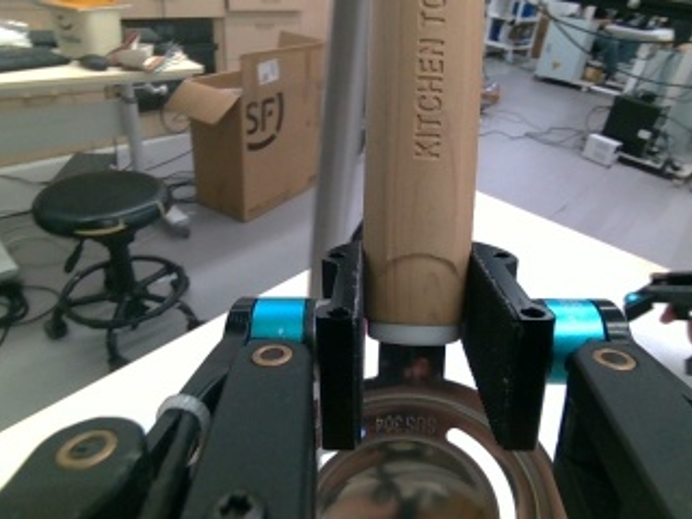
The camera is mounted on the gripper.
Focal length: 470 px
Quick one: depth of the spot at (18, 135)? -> Somewhere near 180 cm.
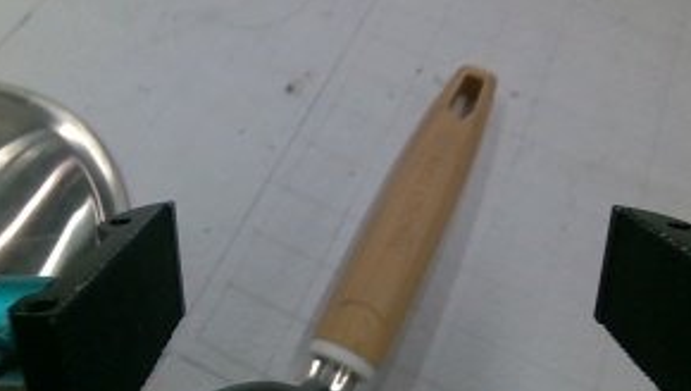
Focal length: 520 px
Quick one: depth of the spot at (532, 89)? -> Somewhere near 21 cm.
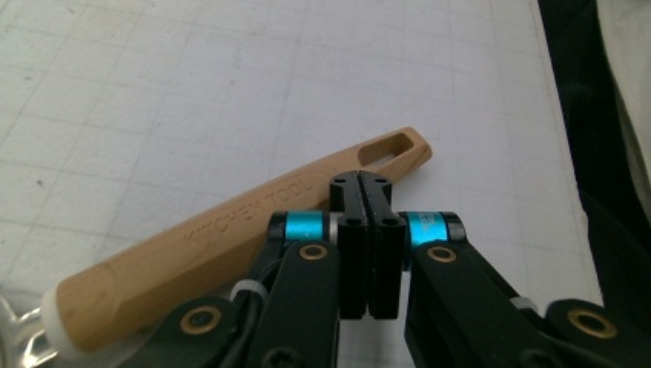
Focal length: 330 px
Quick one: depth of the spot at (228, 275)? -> Somewhere near 9 cm.
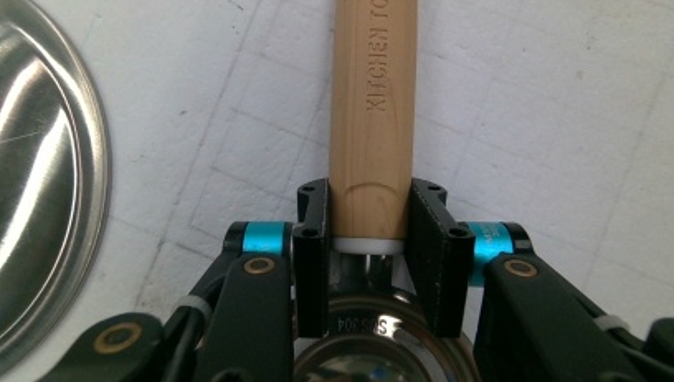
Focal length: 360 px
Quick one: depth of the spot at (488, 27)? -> Somewhere near 11 cm.
